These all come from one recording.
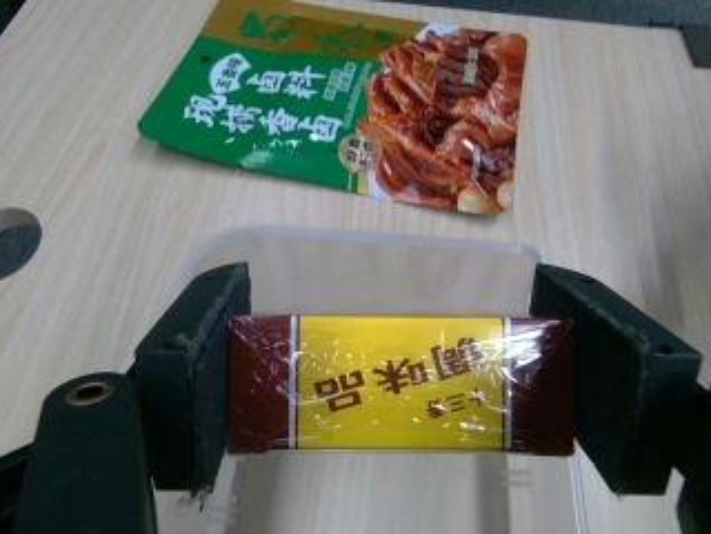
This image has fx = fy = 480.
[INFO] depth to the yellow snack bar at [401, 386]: 82 mm
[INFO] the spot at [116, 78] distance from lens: 334 mm
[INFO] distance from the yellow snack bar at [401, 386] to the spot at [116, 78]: 342 mm
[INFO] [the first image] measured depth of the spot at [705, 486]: 67 mm
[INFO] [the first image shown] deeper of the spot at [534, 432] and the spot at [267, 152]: the spot at [267, 152]
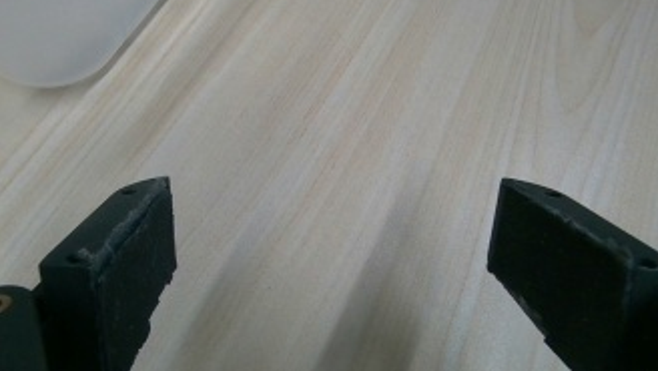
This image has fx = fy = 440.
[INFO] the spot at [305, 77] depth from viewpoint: 157 mm
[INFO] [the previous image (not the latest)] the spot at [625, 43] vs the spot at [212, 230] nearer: the spot at [212, 230]
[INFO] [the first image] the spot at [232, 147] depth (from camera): 297 mm
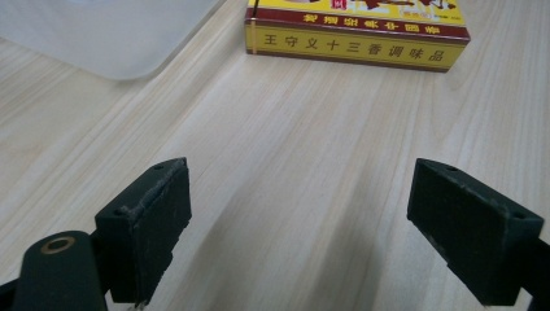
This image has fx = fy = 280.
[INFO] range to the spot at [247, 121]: 145 mm
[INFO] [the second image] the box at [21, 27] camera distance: 109 mm
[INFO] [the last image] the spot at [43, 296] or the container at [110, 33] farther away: the container at [110, 33]
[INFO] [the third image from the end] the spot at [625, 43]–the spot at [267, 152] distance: 279 mm
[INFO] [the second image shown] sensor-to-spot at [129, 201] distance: 73 mm
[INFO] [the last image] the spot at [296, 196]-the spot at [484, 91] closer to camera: the spot at [296, 196]
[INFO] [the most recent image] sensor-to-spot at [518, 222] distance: 60 mm
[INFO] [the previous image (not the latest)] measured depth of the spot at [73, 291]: 56 mm
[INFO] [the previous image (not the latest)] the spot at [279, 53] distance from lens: 161 mm
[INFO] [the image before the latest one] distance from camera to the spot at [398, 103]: 158 mm
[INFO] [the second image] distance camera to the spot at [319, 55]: 162 mm
